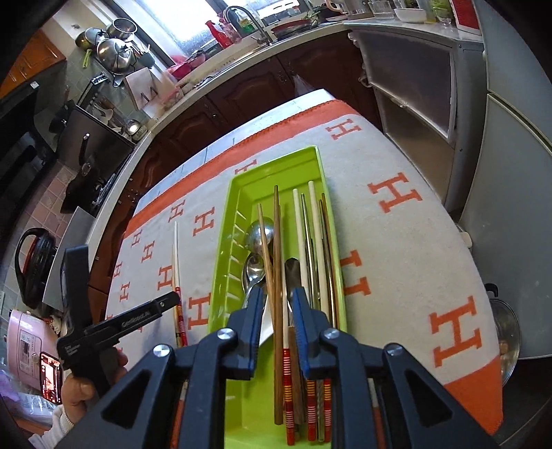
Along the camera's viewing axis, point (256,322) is 9 centimeters out.
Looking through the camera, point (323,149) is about 28 centimeters away.
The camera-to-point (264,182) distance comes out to 26 centimeters.
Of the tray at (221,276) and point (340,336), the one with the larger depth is the tray at (221,276).
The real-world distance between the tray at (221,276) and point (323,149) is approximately 22 centimeters.
